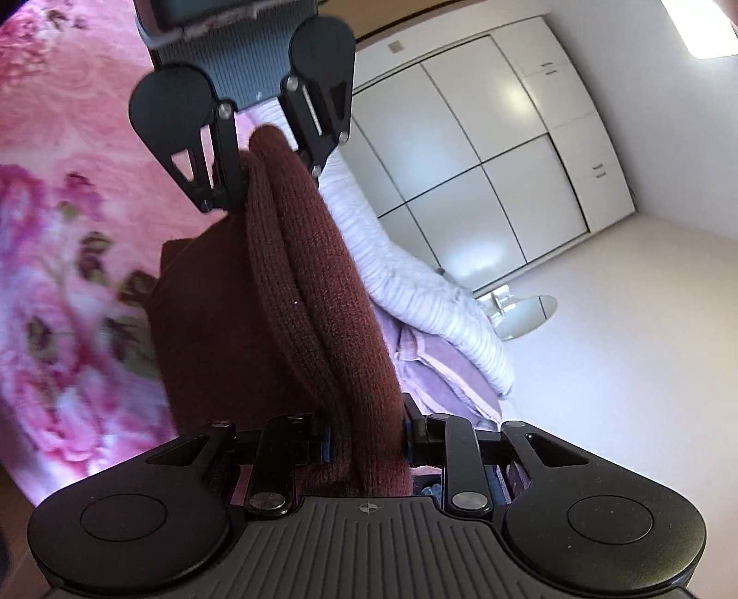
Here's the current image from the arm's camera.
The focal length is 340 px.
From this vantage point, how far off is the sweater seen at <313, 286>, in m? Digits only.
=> 0.101
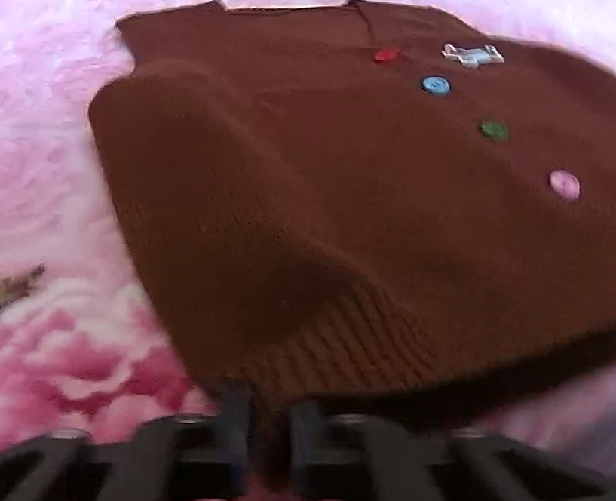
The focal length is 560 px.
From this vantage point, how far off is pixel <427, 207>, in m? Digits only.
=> 0.250
